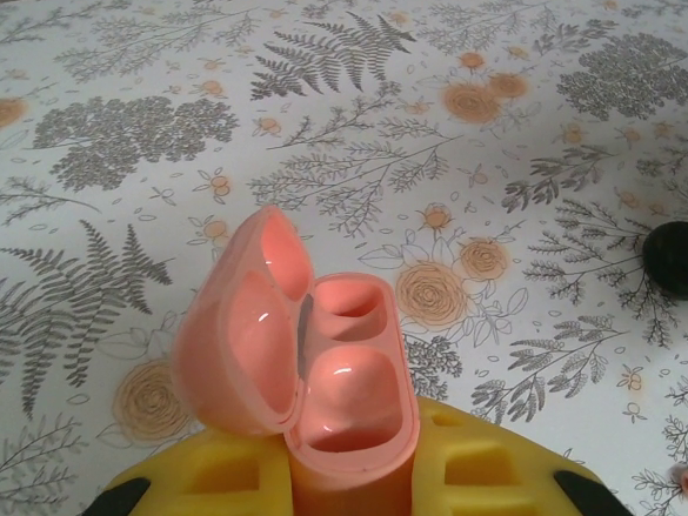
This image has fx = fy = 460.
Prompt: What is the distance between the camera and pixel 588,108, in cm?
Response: 35.4 centimeters.

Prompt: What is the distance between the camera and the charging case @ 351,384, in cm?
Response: 8.1 centimeters.

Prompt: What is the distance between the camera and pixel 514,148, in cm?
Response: 32.3 centimeters.

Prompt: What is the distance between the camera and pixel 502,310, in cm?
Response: 25.1 centimeters.

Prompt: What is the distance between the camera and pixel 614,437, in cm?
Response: 21.7 centimeters.

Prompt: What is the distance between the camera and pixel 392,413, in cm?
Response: 7.5 centimeters.

